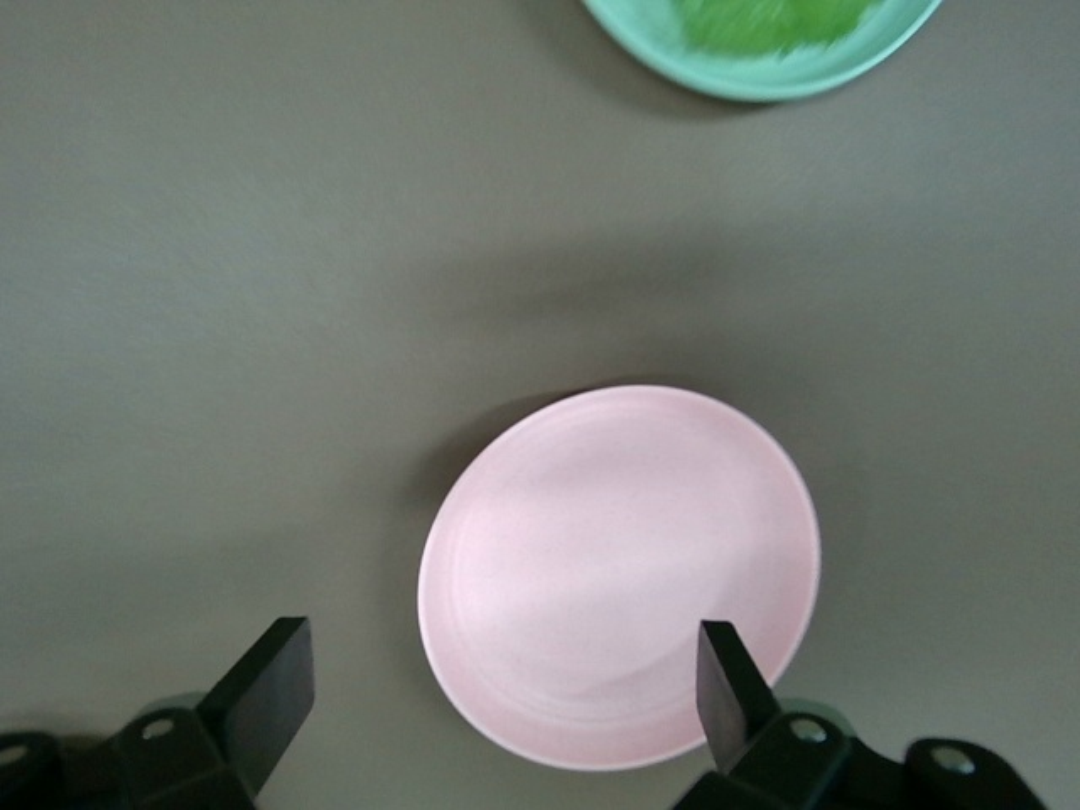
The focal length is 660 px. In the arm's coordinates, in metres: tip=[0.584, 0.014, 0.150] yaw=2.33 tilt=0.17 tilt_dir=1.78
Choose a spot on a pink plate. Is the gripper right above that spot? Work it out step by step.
Pink plate: pixel (635, 513)
Spot straight below the gripper: (477, 491)
Gap right in the image ≈ 0.080 m
Gap up in the image ≈ -0.022 m
Image right, in the arm's axes = (cos(yaw), sin(yaw)) = (cos(2.33), sin(2.33)) = (-0.688, 0.725)
Image up, in the arm's axes = (-sin(yaw), cos(yaw)) = (-0.725, -0.688)
Move = gap right × image right + gap up × image up = 0.080 × (-0.688, 0.725) + (-0.022) × (-0.725, -0.688) = (-0.039, 0.073) m
Goal = tip + move = (0.584, 0.014) + (-0.039, 0.073) = (0.545, 0.087) m
Length of the move = √((-0.039)² + 0.073²) = 0.083 m
Lined up (within 0.02 m)? 0.083 ≥ 0.02, so no
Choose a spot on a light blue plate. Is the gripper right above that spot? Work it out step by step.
Light blue plate: pixel (647, 26)
Spot straight below the gripper: (477, 491)
Gap right in the image ≈ 0.080 m
Gap up in the image ≈ 0.200 m
Image right, in the arm's axes = (cos(yaw), sin(yaw)) = (cos(2.33), sin(2.33)) = (-0.688, 0.725)
Image up, in the arm's axes = (-sin(yaw), cos(yaw)) = (-0.725, -0.688)
Move = gap right × image right + gap up × image up = 0.080 × (-0.688, 0.725) + 0.200 × (-0.725, -0.688) = (-0.200, -0.080) m
Goal = tip + move = (0.584, 0.014) + (-0.200, -0.080) = (0.384, -0.066) m
Length of the move = √((-0.200)² + (-0.080)²) = 0.215 m
Lined up (within 0.02 m)? 0.215 ≥ 0.02, so no
